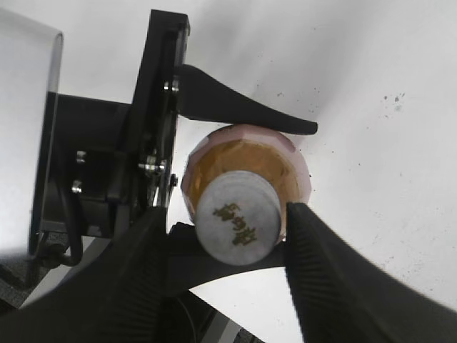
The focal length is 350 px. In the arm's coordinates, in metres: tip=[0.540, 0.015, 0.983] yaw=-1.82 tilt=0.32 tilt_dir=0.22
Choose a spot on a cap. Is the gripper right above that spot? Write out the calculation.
Cap: pixel (239, 222)
Going straight down, the gripper lands at: (226, 232)
Offset right in the image ≈ 0.006 m
Offset up in the image ≈ 0.007 m
Image right, in the arm's axes = (cos(yaw), sin(yaw)) = (cos(-1.82), sin(-1.82)) = (-0.247, -0.969)
Image up, in the arm's axes = (-sin(yaw), cos(yaw)) = (0.969, -0.247)
Move = offset right · image right + offset up · image up = 0.006 · (-0.247, -0.969) + 0.007 · (0.969, -0.247) = (0.005, -0.008) m
Goal = tip + move = (0.540, 0.015) + (0.005, -0.008) = (0.545, 0.007) m
Length of the move = √(0.005² + (-0.008)²) = 0.009 m
Lined up (within 0.02 m)? 0.009 < 0.02, so yes
